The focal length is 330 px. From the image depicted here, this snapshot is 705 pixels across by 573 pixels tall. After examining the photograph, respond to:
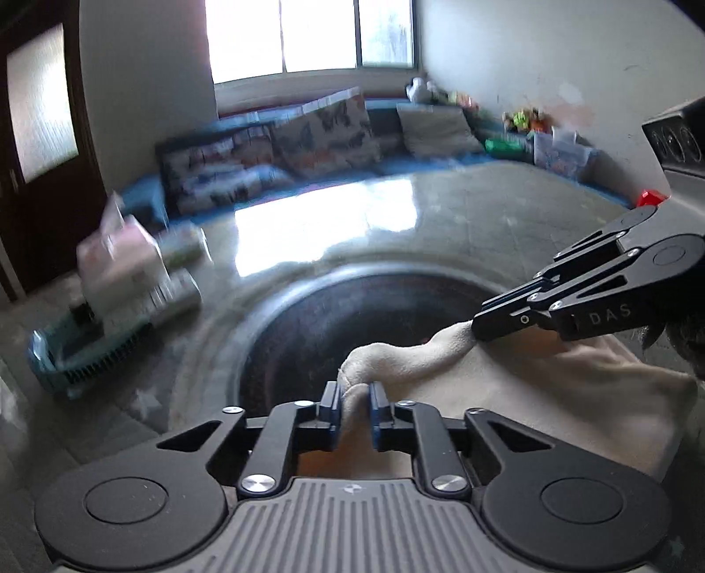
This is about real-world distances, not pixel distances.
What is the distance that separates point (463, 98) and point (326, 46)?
4.215ft

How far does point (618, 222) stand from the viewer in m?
0.168

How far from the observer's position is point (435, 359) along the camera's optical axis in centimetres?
18.6

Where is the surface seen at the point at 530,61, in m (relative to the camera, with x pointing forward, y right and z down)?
(1.637, 1.314, -1.861)

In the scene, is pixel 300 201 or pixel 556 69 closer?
pixel 300 201

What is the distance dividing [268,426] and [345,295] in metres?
0.196

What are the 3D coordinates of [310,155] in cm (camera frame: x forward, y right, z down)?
(171.5, -25.0, -88.8)

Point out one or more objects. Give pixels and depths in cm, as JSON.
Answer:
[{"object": "cream garment", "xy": [529, 379], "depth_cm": 17.7}, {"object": "worktop", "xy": [397, 228], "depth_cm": 37.1}]

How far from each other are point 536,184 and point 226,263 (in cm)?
55.7

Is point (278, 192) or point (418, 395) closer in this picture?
point (418, 395)

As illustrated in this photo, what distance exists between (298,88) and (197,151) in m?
1.248

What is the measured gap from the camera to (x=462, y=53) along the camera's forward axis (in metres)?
2.121

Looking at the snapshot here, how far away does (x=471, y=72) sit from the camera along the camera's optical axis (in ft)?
7.106

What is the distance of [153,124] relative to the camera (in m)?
1.386

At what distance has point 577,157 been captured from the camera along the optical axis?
1.538 meters

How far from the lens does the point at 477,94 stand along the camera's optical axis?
2.231 metres

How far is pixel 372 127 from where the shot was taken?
1933 mm

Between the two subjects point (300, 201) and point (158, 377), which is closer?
point (158, 377)
